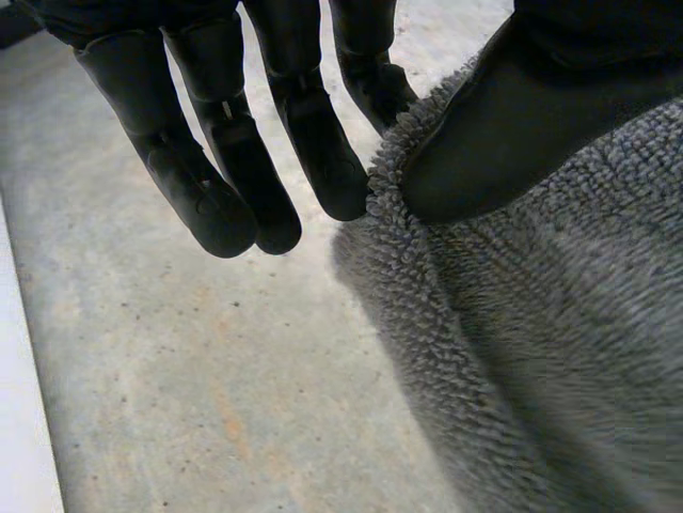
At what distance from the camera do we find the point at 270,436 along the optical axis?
0.513m

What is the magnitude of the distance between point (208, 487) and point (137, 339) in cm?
24.6

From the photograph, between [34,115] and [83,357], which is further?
[34,115]

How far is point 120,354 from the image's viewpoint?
2.022 feet

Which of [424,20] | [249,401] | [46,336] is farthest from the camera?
[424,20]

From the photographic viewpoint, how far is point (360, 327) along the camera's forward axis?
0.555 meters

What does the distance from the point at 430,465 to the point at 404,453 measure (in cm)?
3.0

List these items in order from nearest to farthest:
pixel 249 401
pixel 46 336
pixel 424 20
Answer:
pixel 249 401, pixel 46 336, pixel 424 20

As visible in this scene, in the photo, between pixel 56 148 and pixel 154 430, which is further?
pixel 56 148

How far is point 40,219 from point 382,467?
0.762m

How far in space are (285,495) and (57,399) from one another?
37.6 cm

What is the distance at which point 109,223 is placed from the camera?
2.448 feet

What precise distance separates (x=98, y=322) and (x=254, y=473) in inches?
13.94

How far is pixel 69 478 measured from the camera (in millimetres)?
543

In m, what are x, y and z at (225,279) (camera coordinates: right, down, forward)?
(-0.178, 0.030, 0.639)

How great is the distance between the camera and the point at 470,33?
0.801 meters

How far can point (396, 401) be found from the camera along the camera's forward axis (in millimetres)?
503

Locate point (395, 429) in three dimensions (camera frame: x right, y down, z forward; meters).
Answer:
(0.062, 0.198, 0.488)

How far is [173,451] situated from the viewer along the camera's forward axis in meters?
0.530

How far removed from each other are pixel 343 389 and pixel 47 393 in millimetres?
444

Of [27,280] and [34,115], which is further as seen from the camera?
[34,115]

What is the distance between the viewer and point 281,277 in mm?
619

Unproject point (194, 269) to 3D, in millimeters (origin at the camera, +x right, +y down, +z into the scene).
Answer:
(-233, 15, 660)
